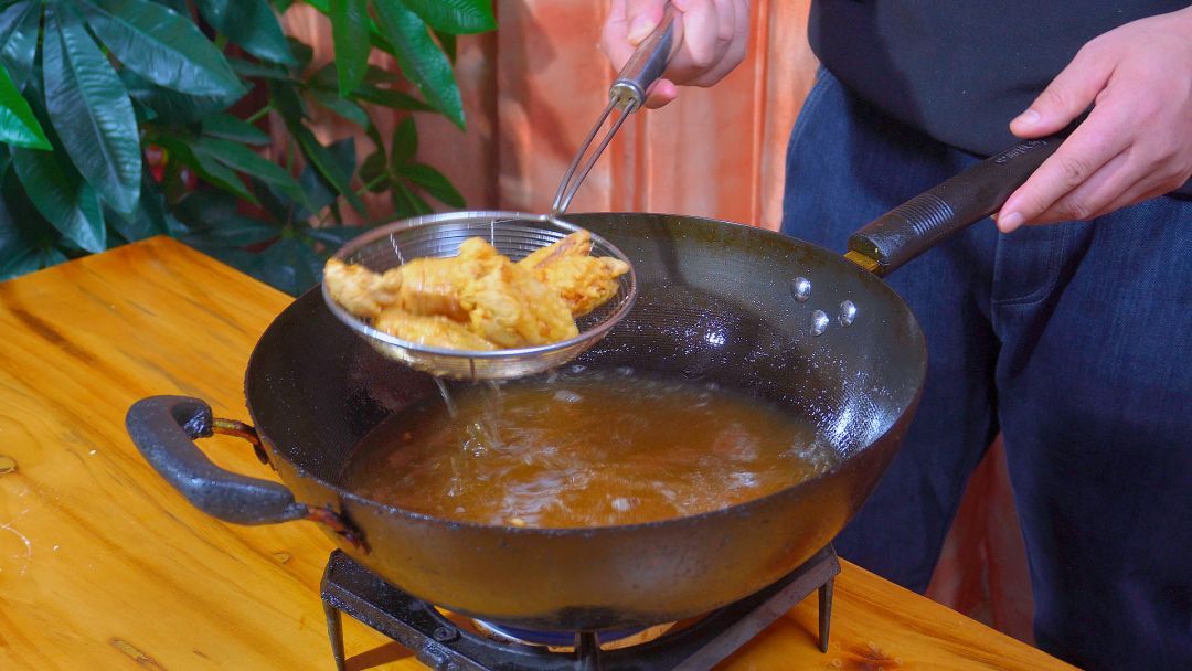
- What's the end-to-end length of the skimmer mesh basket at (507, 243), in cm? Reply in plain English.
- 17.6 cm, roughly.
